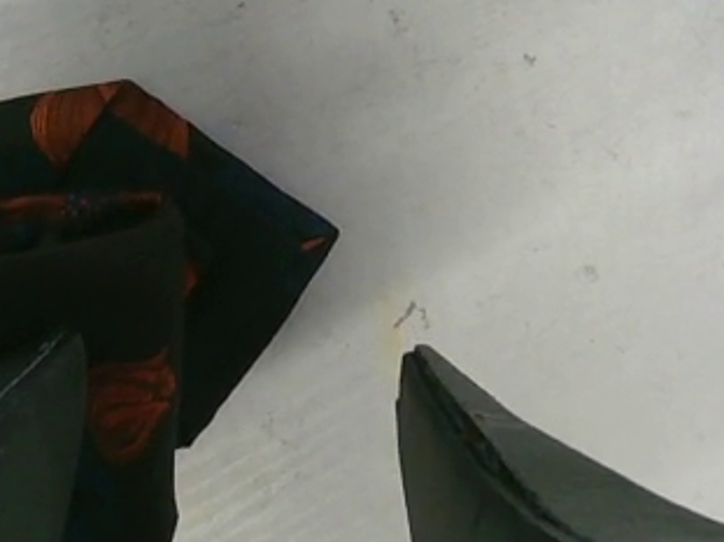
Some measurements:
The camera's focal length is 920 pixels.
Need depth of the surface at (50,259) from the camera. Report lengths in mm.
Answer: Roughly 128 millimetres
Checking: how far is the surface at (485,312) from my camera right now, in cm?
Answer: Roughly 21.6 centimetres
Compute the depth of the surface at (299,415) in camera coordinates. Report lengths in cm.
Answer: Roughly 20.7 centimetres
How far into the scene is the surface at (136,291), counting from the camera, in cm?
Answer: Roughly 13.8 centimetres
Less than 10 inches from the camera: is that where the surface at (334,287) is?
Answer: Yes
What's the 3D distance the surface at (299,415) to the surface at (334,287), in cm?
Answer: Roughly 3.1 centimetres
